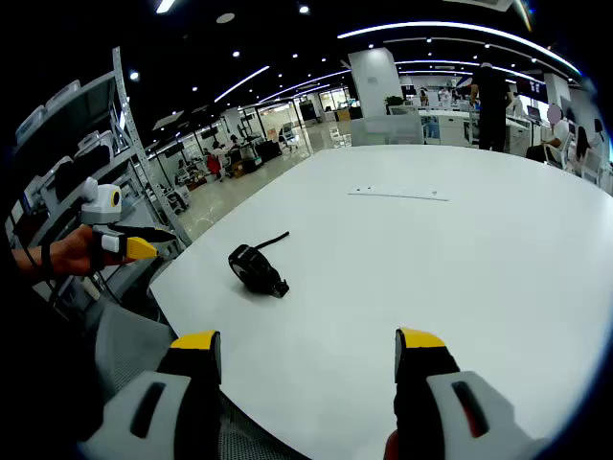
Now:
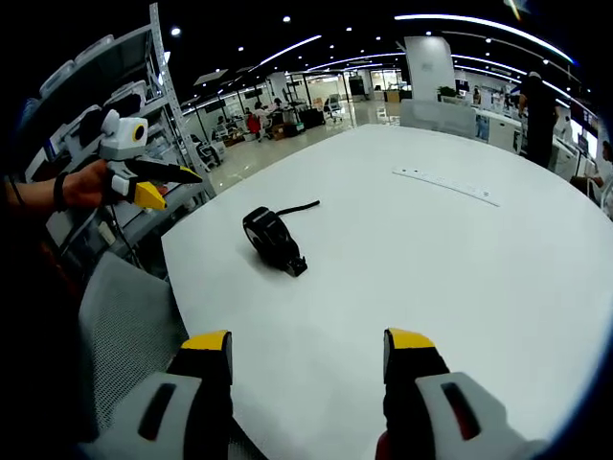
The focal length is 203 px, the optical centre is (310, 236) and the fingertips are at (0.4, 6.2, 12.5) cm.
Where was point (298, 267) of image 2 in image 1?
[282, 288]
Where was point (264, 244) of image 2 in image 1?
[250, 276]
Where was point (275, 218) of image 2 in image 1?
[255, 252]
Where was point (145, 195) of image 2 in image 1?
[137, 246]
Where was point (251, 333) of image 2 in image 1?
[251, 352]
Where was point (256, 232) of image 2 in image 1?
[242, 266]
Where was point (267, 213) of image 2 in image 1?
[248, 249]
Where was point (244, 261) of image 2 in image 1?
[234, 293]
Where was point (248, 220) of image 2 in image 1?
[233, 258]
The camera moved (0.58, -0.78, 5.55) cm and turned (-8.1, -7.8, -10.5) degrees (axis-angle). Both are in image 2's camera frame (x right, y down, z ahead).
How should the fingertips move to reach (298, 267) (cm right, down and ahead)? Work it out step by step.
Match in image 1: (282, 288)
Lens distortion: too large to triangulate
Estimated depth ≈ 29.7 cm
Right of the camera = (x - centre x) · depth / focal length = (298 - 310) · 29.7 / 203 = -1.8 cm
Down from the camera = (y - centre y) · depth / focal length = (267 - 236) · 29.7 / 203 = 4.5 cm
From the fingertips = (right, down, depth) - fingertips = (-1.8, 4.5, 29.7) - (0.4, 6.2, 12.5) = (-2.2, -1.7, 17.2) cm
Between the fingers? no
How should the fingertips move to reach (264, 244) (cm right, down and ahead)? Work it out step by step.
Match in image 1: (250, 276)
Lens distortion: too large to triangulate
Estimated depth ≈ 29.4 cm
Right of the camera = (x - centre x) · depth / focal length = (264 - 310) · 29.4 / 203 = -6.7 cm
Down from the camera = (y - centre y) · depth / focal length = (244 - 236) · 29.4 / 203 = 1.2 cm
From the fingertips = (right, down, depth) - fingertips = (-6.7, 1.2, 29.4) - (0.4, 6.2, 12.5) = (-7.1, -5.0, 16.9) cm
Between the fingers? no
